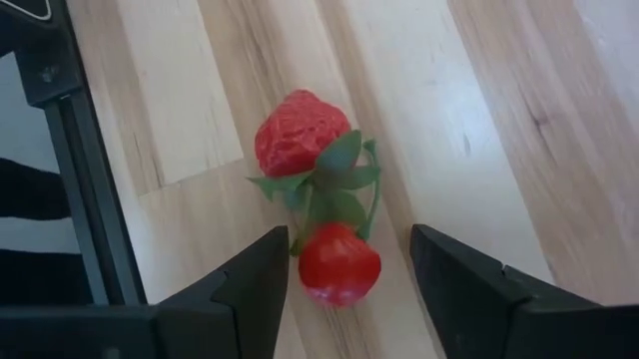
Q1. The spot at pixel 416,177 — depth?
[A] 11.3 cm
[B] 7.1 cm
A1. [A]

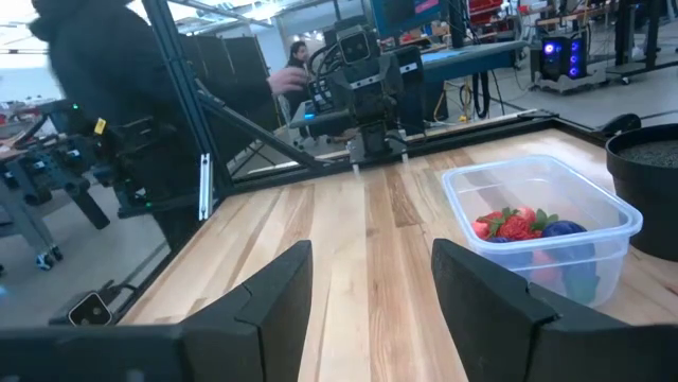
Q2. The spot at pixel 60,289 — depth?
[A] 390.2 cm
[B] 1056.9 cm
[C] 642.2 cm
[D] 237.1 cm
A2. [D]

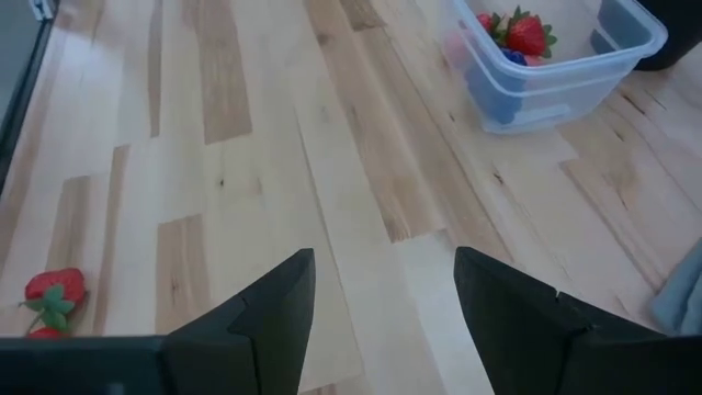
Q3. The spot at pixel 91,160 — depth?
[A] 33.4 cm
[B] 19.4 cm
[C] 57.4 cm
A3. [A]

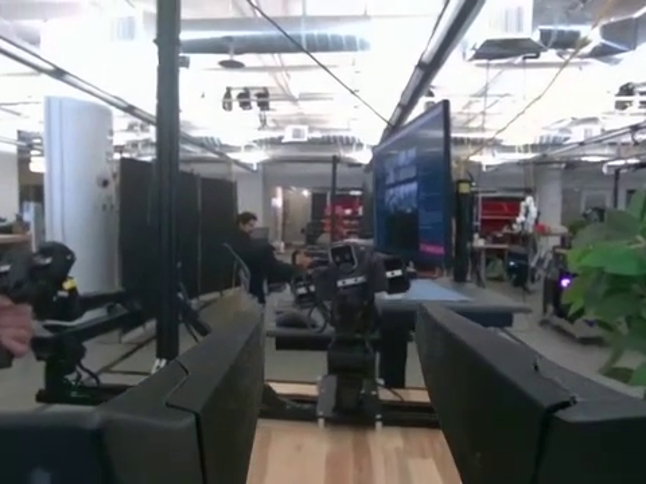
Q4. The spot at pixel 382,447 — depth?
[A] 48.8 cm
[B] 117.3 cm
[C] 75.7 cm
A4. [C]

